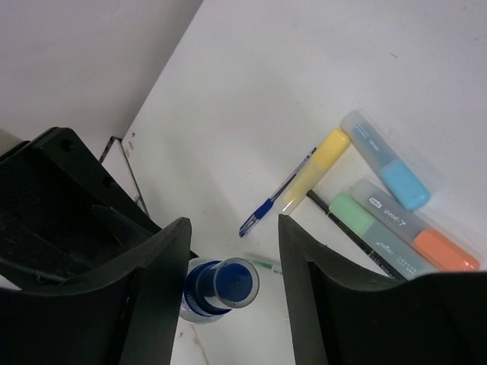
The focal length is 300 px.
> How far does the camera sit from the blue pen at x=266, y=207? Reply in plain English.
It's roughly 37.6 cm from the lens.
> How far does the camera sit from the blue marker at x=405, y=185? Reply in plain English.
It's roughly 26.0 cm from the lens.
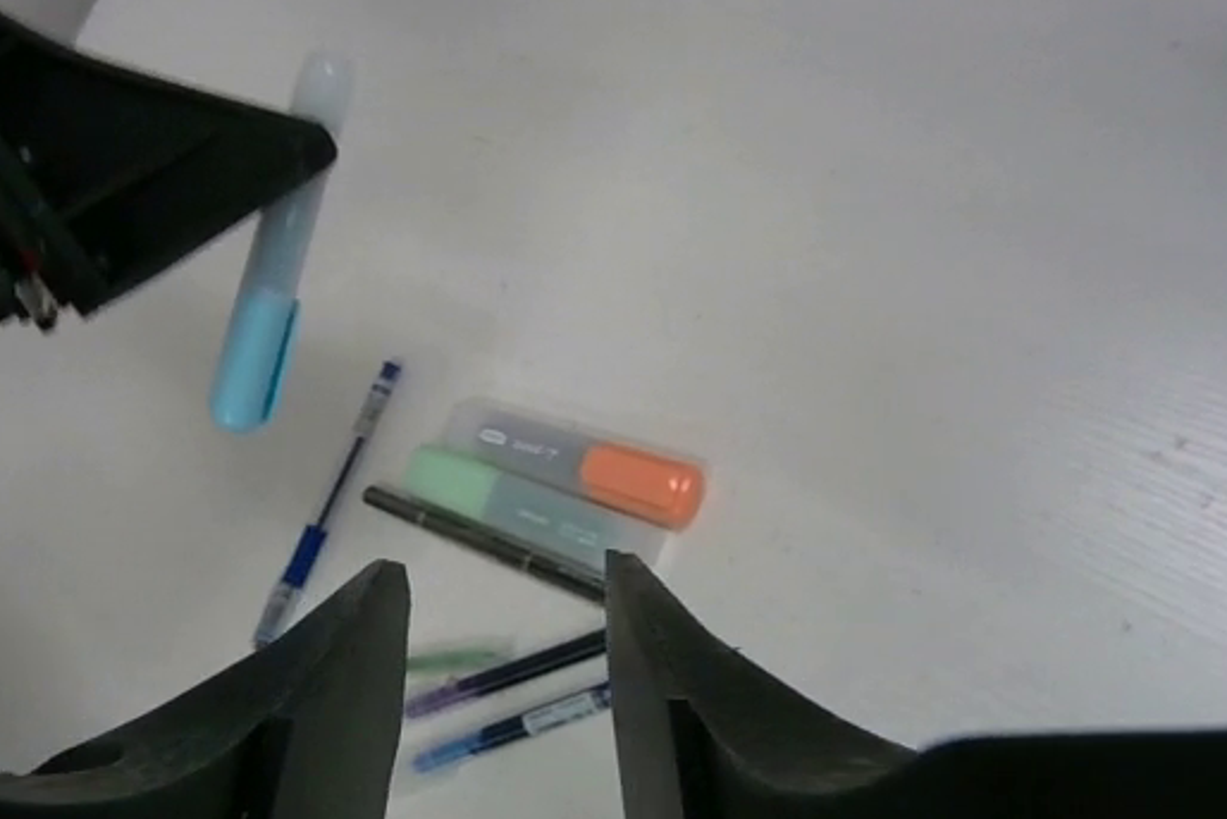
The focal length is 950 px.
> How far does the camera sit from the blue pen at x=313, y=536? Reply in plain English.
It's roughly 43.5 cm from the lens.
> How far does the camera sit from the orange-capped highlighter? Reply in plain English.
It's roughly 34.9 cm from the lens.
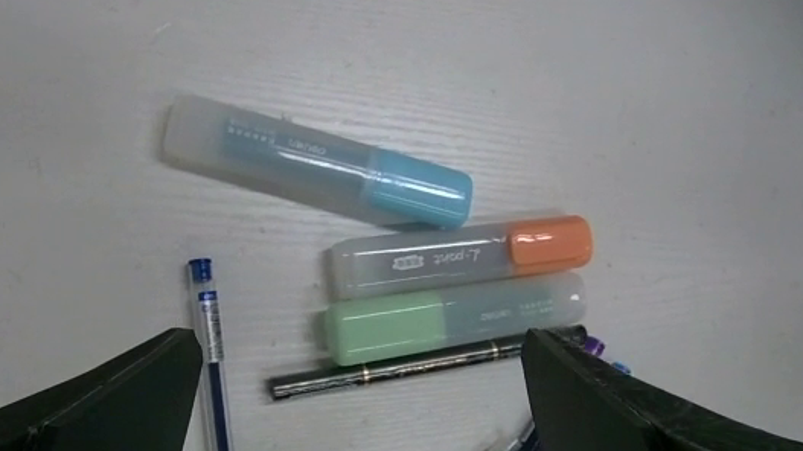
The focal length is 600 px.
> How far does the camera sit from the orange cap? Reply in plain English.
It's roughly 24.9 cm from the lens.
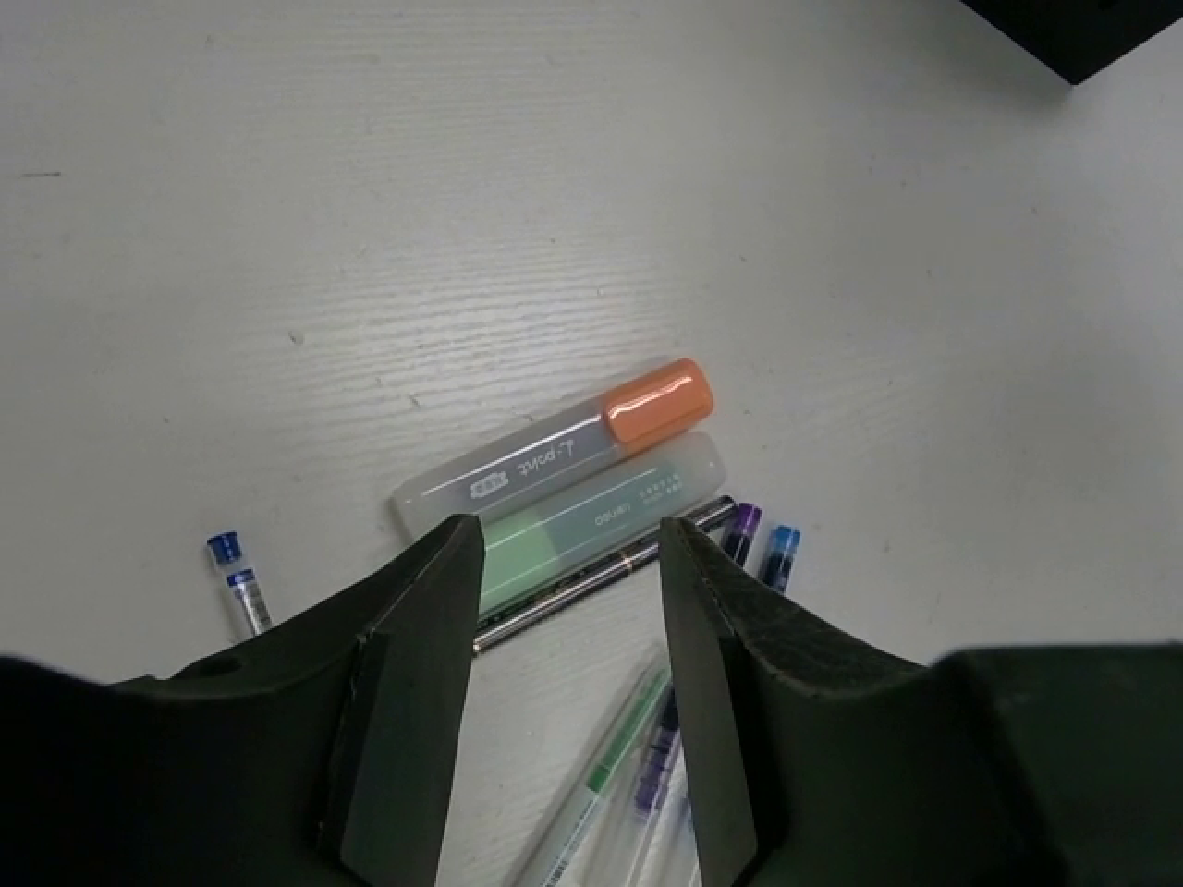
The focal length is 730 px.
> How far does the camera sit from the pale green marker at x=540, y=544? Reply in plain English.
It's roughly 23.0 cm from the lens.
